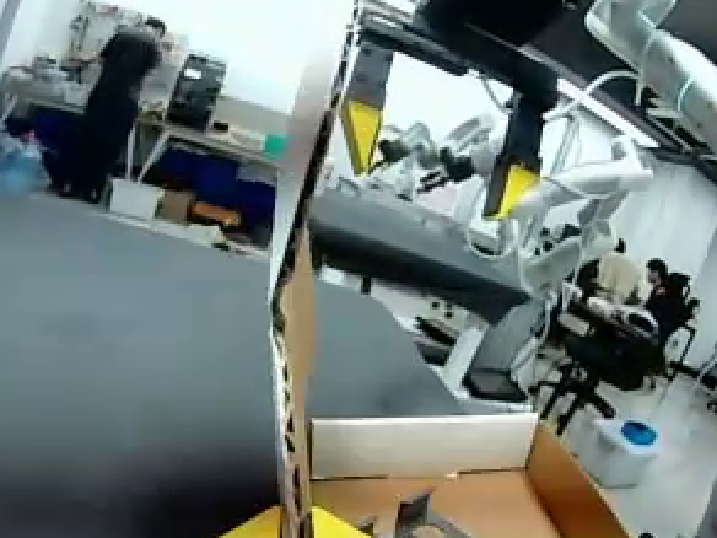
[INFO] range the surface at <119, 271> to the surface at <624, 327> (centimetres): 208
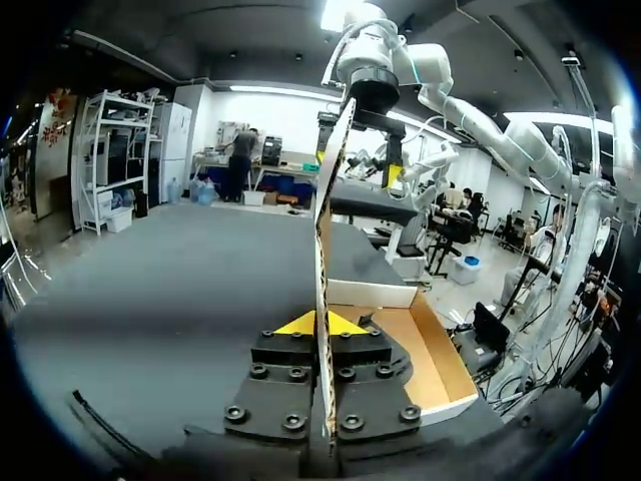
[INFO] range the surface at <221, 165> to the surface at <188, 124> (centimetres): 126
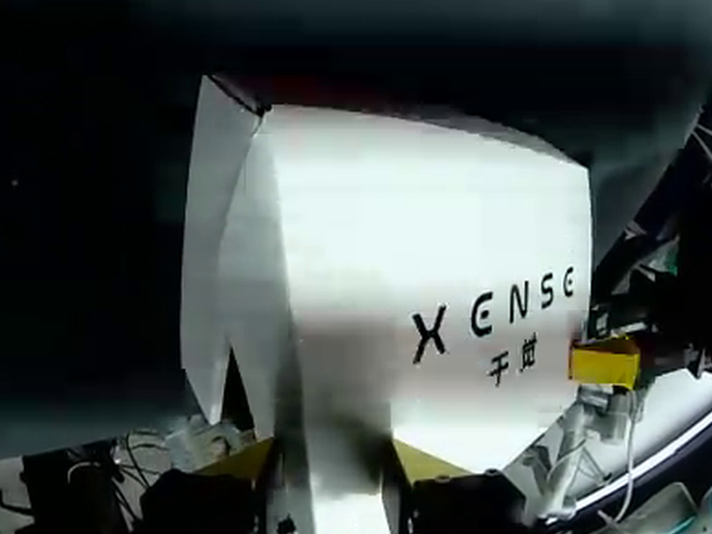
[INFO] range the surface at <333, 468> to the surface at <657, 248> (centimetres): 166
